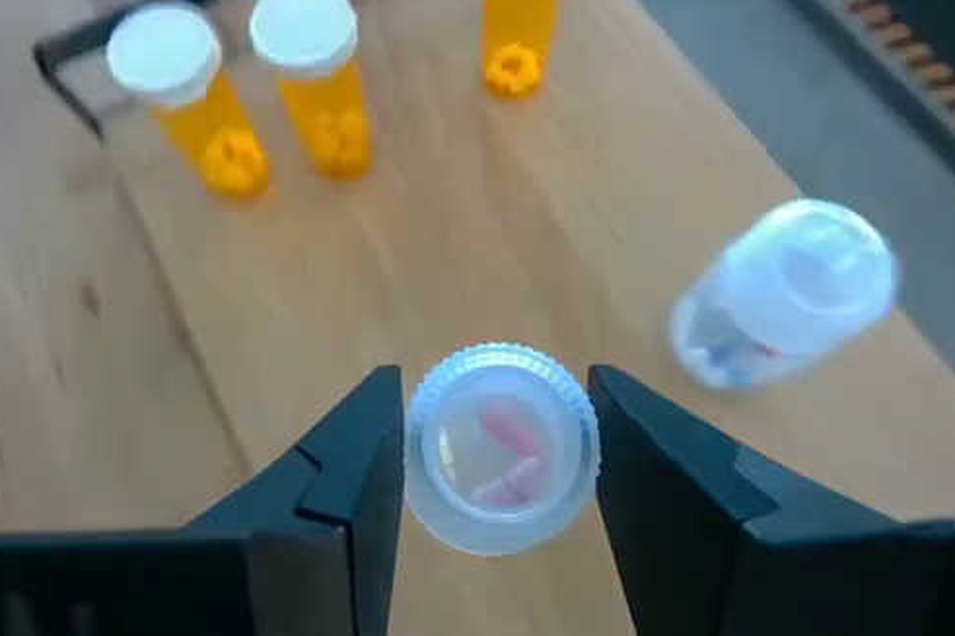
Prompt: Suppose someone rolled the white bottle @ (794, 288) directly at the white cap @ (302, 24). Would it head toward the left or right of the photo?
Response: left

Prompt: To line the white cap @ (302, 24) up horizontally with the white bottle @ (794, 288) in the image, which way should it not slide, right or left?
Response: left

